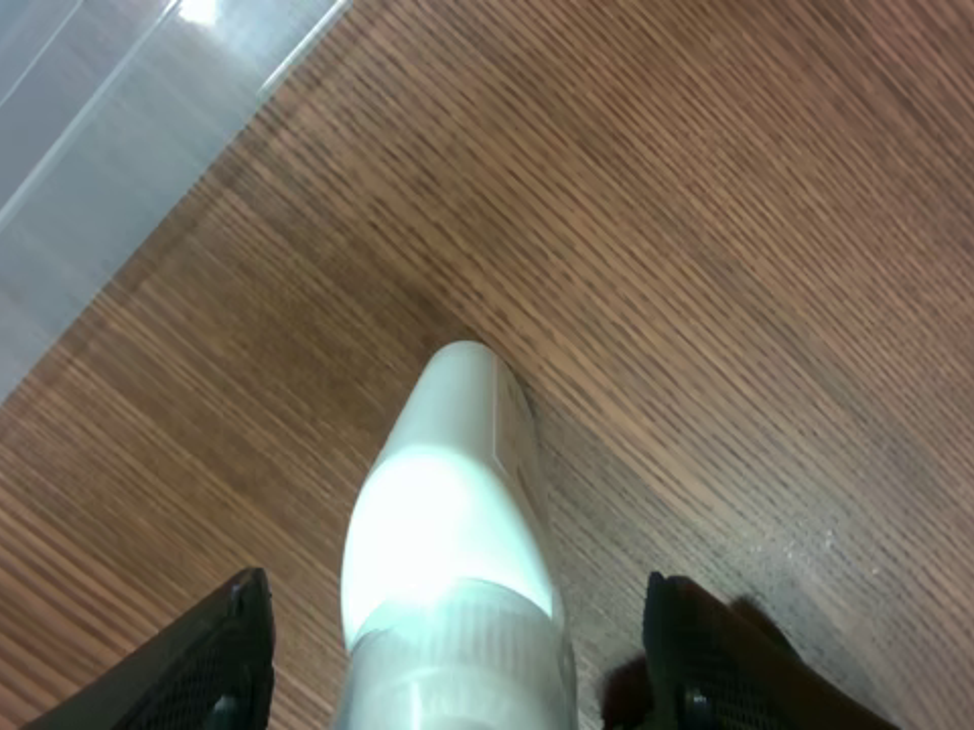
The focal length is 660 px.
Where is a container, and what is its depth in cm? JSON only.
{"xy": [51, 112], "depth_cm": 16.8}
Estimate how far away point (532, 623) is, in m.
0.08
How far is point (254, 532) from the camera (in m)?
0.19
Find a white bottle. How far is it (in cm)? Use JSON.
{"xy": [449, 595], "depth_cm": 8.5}
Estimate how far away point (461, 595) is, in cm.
8.5
